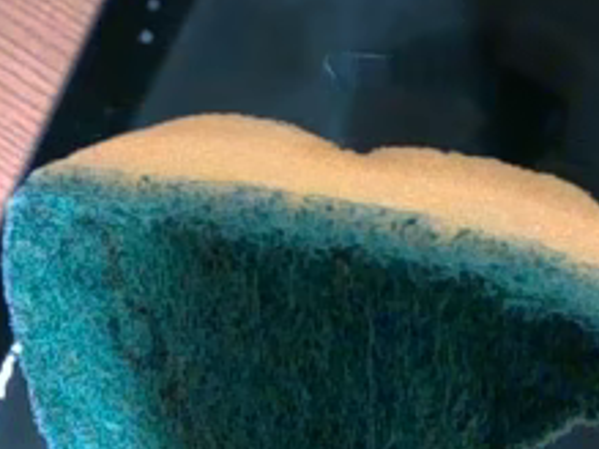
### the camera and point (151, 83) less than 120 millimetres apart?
Nope

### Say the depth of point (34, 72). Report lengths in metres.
Around 0.26 metres

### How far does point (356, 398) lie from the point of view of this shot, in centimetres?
Around 8 centimetres

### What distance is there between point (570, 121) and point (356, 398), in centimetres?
Around 18 centimetres

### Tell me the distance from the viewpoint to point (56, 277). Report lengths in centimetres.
Around 9 centimetres

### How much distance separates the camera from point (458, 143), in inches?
Around 10 inches

